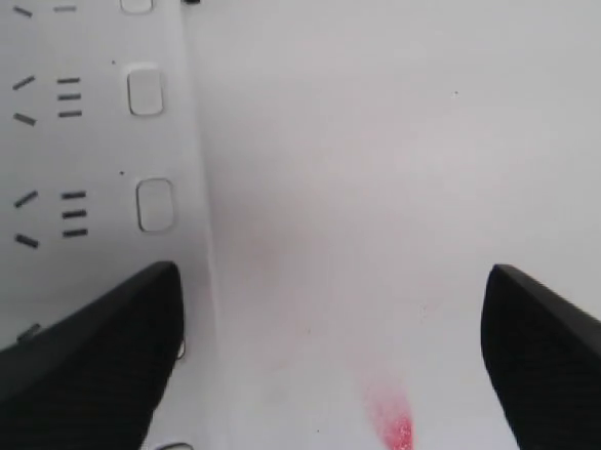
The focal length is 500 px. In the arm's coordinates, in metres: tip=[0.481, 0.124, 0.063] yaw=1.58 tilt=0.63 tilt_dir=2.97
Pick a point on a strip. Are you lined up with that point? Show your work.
Strip: at (93, 145)
Going straight down, the gripper lands at: (298, 320)
Offset right in the image ≈ -0.074 m
Offset up in the image ≈ 0.058 m
Image right, in the arm's axes = (cos(yaw), sin(yaw)) = (cos(1.58), sin(1.58)) = (-0.009, 1.000)
Image up, in the arm's axes = (-sin(yaw), cos(yaw)) = (-1.000, -0.009)
Move = offset right × image right + offset up × image up = -0.074 × (-0.009, 1.000) + 0.058 × (-1.000, -0.009) = (-0.057, -0.075) m
New position = tip + move = (0.481, 0.124) + (-0.057, -0.075) = (0.424, 0.049) m
Distance to move = √((-0.057)² + (-0.075)²) = 0.094 m
Lined up (within 0.02 m)? 0.094 ≥ 0.02, so no
